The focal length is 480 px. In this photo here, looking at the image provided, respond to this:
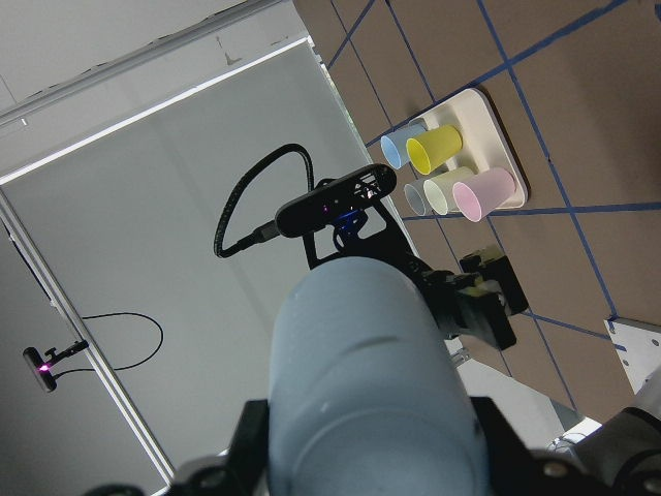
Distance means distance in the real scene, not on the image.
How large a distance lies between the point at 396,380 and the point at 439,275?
0.426 ft

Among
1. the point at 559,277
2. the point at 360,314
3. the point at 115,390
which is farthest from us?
the point at 115,390

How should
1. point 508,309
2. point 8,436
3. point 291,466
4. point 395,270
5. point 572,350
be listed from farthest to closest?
point 8,436 > point 572,350 > point 508,309 > point 395,270 > point 291,466

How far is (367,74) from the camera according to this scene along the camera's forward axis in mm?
1142

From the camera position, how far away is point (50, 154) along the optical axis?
2185mm

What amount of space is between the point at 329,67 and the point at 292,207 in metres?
1.13

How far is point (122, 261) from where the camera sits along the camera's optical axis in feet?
7.56

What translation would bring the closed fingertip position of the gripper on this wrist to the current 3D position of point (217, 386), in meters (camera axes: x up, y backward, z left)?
(-0.656, -2.309, 0.604)

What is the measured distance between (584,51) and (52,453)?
2570 millimetres

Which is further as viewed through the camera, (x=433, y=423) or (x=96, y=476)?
(x=96, y=476)

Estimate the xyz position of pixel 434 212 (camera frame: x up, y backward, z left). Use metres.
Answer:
(0.088, -1.185, -0.250)

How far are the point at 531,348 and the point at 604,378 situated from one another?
0.707 ft

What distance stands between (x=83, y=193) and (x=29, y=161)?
0.858 ft

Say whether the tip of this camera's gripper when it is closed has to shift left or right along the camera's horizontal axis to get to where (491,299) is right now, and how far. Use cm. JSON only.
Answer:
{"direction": "right", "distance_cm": 5.2}

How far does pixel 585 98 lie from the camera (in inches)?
23.69

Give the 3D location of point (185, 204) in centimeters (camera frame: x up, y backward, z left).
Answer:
(21.4, -233.5, 71.5)

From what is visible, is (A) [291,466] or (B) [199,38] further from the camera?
(B) [199,38]

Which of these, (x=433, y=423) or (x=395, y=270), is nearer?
(x=433, y=423)

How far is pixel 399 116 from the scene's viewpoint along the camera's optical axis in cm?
110.1

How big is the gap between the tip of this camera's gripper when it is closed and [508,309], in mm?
102

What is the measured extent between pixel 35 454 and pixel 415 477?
2645 millimetres

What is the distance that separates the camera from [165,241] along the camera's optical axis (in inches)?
91.94

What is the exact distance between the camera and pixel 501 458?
0.410 ft

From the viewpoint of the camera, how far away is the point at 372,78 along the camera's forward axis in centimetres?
112.4

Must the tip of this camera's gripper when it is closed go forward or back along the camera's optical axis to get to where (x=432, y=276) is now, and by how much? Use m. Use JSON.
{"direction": "forward", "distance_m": 0.090}

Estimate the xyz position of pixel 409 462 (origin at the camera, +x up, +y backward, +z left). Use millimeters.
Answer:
(-53, -118, -19)

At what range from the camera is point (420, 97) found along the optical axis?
3.184ft
